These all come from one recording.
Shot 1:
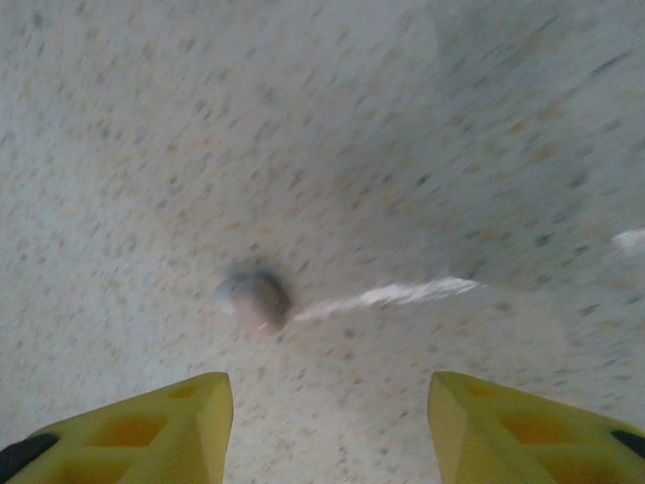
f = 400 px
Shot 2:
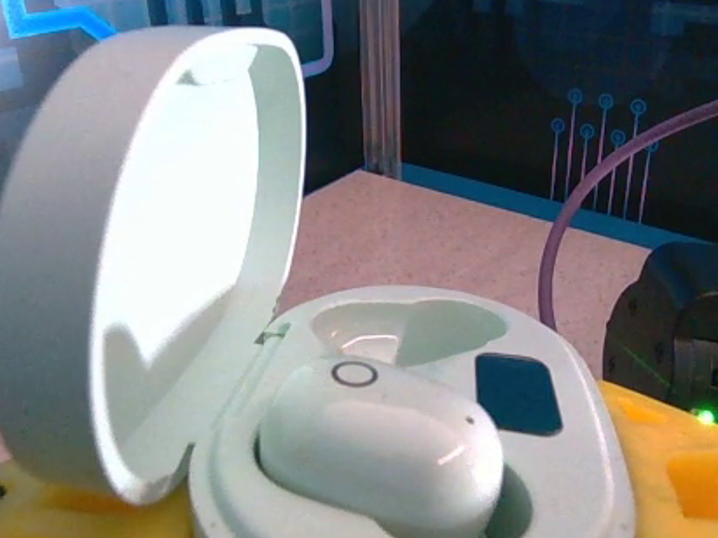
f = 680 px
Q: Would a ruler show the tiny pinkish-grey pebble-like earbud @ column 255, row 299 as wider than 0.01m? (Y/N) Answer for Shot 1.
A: Y
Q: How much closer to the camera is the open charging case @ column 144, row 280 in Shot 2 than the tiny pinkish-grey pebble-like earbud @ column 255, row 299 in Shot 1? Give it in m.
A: 0.066m
